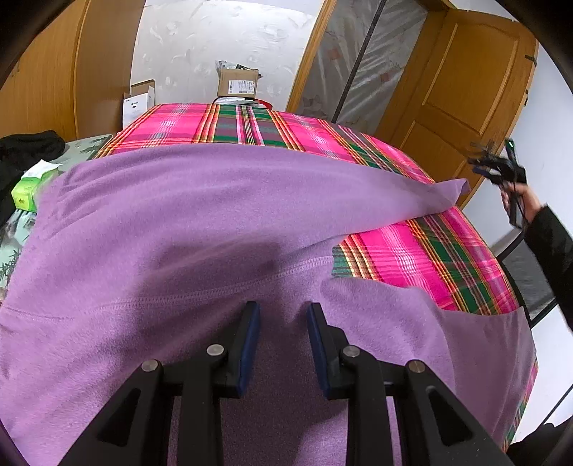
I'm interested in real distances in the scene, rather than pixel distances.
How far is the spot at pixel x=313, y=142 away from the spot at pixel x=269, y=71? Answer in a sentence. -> From the spot at pixel x=313, y=142 to the spot at pixel x=269, y=71 it is 96.8 centimeters.
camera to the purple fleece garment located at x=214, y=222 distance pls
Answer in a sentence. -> Measured from the camera, the purple fleece garment located at x=214, y=222 is 15.7 centimeters away.
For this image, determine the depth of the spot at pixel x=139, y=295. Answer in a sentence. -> The range from the camera to the spot at pixel x=139, y=295 is 9.7 centimeters.
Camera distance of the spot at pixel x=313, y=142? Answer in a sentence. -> The z-distance from the camera to the spot at pixel x=313, y=142 is 36.6 centimeters.
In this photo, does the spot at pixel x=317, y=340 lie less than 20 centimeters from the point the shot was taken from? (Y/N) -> Y
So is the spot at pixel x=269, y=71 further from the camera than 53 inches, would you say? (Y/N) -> N
